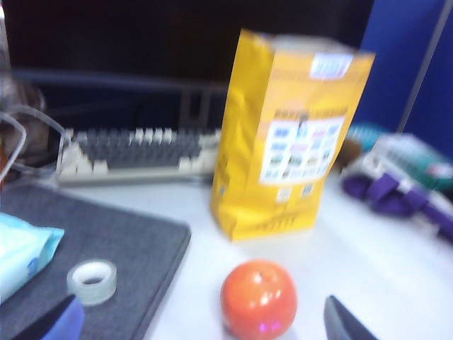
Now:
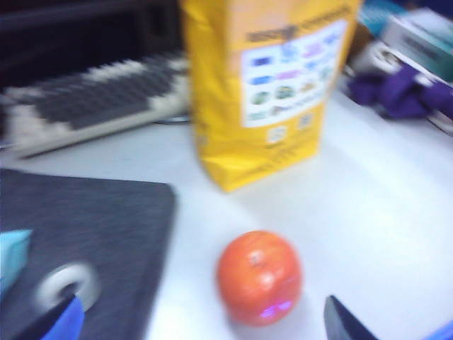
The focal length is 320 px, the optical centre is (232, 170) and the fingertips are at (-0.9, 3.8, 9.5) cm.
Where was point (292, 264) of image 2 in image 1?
[288, 288]
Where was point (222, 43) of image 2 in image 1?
[256, 114]
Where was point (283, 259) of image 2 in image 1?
[281, 282]
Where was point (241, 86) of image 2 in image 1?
[264, 148]
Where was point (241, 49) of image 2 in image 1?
[270, 120]
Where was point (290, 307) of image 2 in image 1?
[281, 330]
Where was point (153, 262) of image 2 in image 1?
[166, 276]
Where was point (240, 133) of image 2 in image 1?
[256, 187]
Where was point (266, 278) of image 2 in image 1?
[266, 294]
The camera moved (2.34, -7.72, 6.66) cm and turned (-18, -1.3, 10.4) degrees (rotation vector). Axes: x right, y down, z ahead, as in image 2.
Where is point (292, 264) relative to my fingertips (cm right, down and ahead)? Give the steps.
In image 1: (288, 288)
Lens distortion: small
Corrected for the turn = (288, 288) rotated by (18, 1.3, -10.4) degrees = (303, 172)
Shift in y = 172 − 264 = -92 px
Pixels from centre = 172 − 170 = 2 px
Depth = (focal length × move down − pixels from centre × move ahead) / shift = (320 × (-7.72) − 2 × 6.66) / (-92) = (-2470.4 − 13.32) / (-92) = -2483.72 / (-92) = 27.0 cm
Right of the camera = (x − centre x) × depth / focal length = (292 − 232) × 27.0 / 320 = 5.1 cm
Down from the camera = (y − centre y) × depth / focal length = (264 − 170) × 27.0 / 320 = 7.9 cm
Offset = (right, down, depth) − fingertips = (5.1, 7.9, 27.0) − (-0.9, 3.8, 9.5) = (6.0, 4.1, 17.5) cm
Between the fingers? no
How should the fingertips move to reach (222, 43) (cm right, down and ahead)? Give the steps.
In image 1: (256, 114)
Lens distortion: small
Corrected for the turn = (256, 114) rotated by (18, 1.3, -10.4) degrees = (245, -4)
Shift in y = -4 − 43 = -47 px
Pixels from centre = -4 − 170 = -174 px
Depth = (focal length × move down − pixels from centre × move ahead) / shift = (320 × (-7.72) − (-174) × 6.66) / (-47) = (-2470.4 − (-1158.84)) / (-47) = -1311.56 / (-47) = 27.9 cm
Right of the camera = (x − centre x) × depth / focal length = (222 − 232) × 27.9 / 320 = -0.9 cm
Down from the camera = (y − centre y) × depth / focal length = (43 − 170) × 27.9 / 320 = -11.1 cm
Offset = (right, down, depth) − fingertips = (-0.9, -11.1, 27.9) − (-0.9, 3.8, 9.5) = (0.0, -14.9, 18.4) cm
Between the fingers? no
